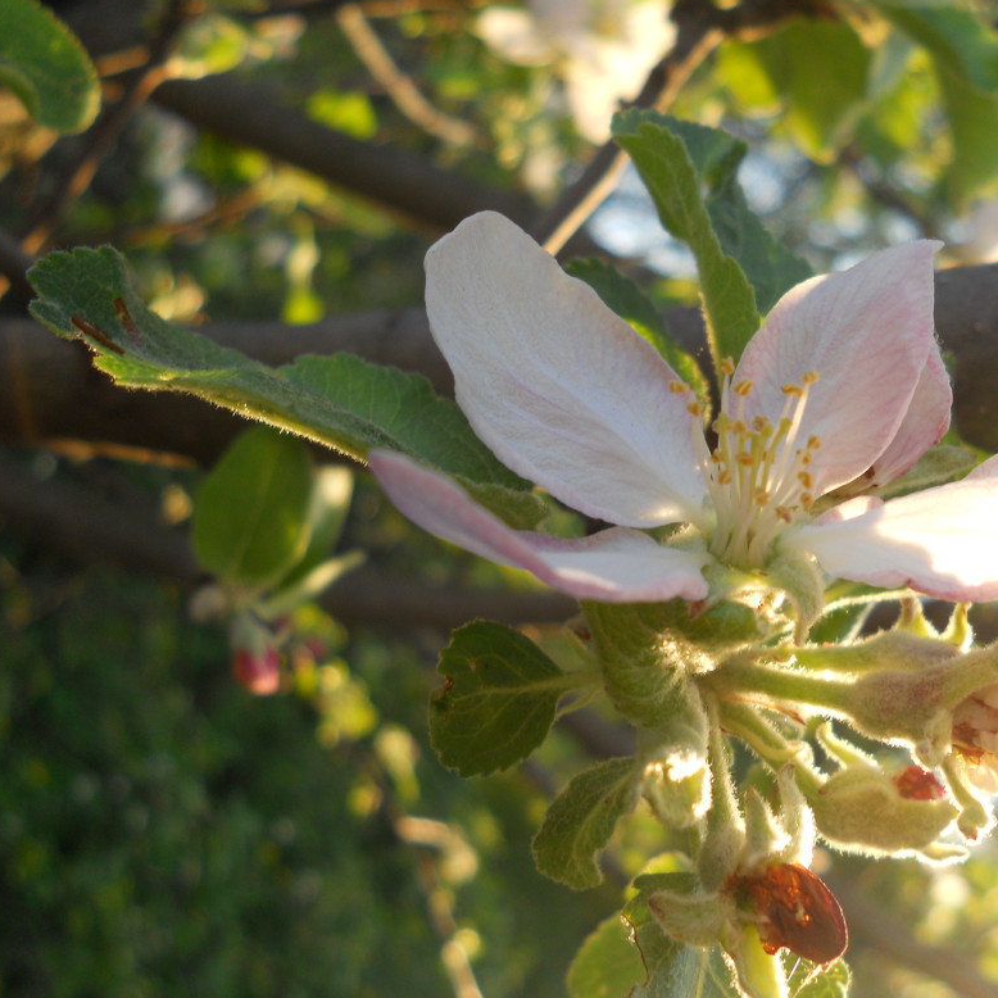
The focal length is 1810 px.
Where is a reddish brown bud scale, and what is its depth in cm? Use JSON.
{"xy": [794, 912], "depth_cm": 8.9}
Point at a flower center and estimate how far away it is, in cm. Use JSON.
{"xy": [757, 471], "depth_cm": 10.3}
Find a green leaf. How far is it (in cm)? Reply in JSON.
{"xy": [266, 391], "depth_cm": 9.1}
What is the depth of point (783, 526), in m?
0.10
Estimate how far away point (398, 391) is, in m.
0.11
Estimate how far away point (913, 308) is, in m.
0.10
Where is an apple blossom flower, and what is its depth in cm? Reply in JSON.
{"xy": [769, 447], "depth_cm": 10.3}
